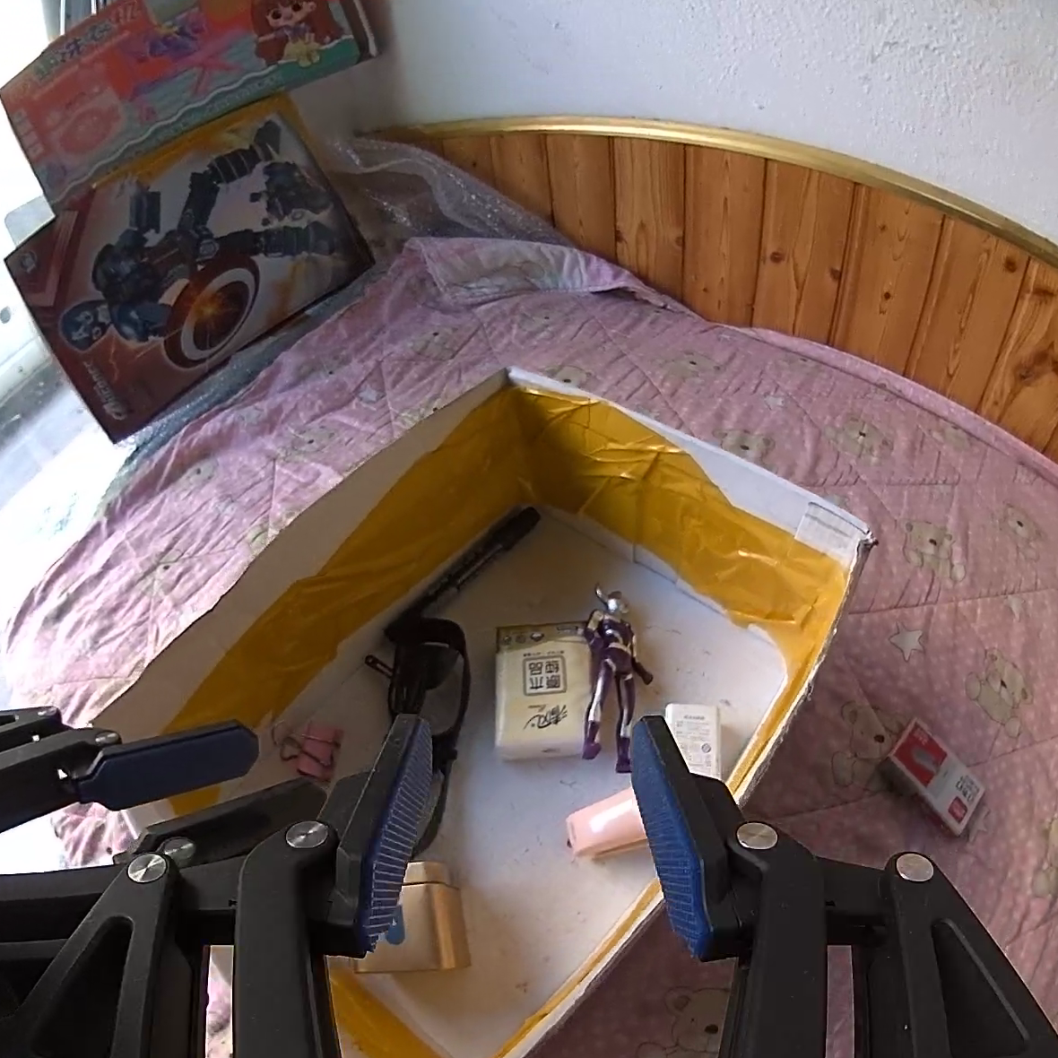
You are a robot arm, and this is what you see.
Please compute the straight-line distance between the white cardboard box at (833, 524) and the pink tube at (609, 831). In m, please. My estimate is 0.175 m.
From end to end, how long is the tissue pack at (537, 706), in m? 0.076 m end to end.
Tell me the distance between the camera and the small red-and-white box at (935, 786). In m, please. That's 0.231 m.
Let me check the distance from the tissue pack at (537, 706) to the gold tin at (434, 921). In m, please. Around 0.123 m, point to point.
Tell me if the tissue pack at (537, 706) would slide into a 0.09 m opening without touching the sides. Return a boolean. true
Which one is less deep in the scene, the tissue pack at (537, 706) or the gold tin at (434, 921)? The gold tin sits closer.
